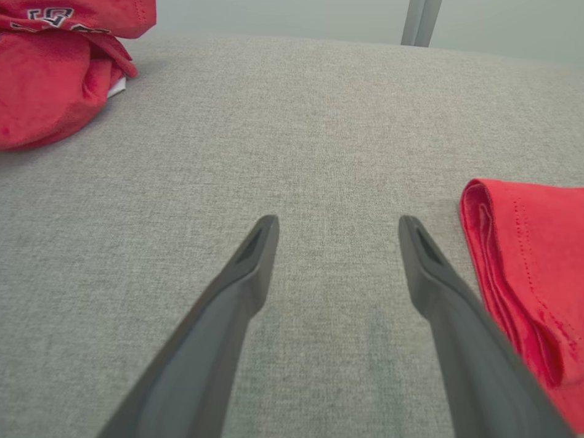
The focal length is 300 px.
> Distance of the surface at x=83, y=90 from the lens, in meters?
About 0.214 m
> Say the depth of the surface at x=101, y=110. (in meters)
About 0.233 m
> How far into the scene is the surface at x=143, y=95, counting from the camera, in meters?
About 0.244 m
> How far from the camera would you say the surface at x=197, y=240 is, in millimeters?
About 160 mm
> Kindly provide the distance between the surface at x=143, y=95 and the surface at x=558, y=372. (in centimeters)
About 30.2 cm
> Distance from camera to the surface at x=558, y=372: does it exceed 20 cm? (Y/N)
N
